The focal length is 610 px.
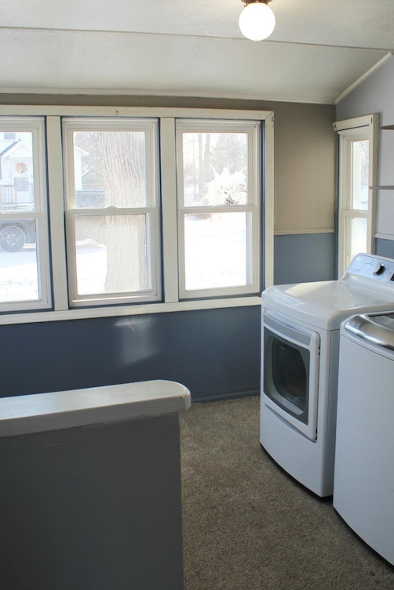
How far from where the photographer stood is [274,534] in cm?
276

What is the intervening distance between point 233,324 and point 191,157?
3.86 ft

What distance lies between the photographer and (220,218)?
419 cm

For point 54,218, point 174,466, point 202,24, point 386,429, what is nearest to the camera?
point 174,466

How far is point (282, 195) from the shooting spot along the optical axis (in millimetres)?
4225

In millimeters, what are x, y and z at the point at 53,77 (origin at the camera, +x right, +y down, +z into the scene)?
(-839, -1274, 3567)

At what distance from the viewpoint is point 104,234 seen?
397 centimetres

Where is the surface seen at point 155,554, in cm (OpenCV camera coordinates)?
(-10, 61, 144)

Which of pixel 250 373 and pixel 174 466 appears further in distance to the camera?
pixel 250 373

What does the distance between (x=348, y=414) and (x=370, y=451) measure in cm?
20

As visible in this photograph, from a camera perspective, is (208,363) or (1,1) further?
(208,363)

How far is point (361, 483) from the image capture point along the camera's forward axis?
8.56ft

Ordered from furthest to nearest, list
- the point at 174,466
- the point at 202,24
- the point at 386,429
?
the point at 202,24 → the point at 386,429 → the point at 174,466

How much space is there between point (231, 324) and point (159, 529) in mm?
2840

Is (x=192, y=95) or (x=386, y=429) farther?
(x=192, y=95)

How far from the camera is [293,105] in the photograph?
4.15 metres

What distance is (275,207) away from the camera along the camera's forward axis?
13.8 ft

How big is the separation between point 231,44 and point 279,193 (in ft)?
3.67

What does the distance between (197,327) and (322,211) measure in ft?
4.01

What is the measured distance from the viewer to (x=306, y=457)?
9.96 ft

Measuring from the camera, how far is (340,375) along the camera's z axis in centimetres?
273

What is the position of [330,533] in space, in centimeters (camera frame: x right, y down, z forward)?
(60, 108, 275)

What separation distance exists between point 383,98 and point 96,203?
6.21 ft
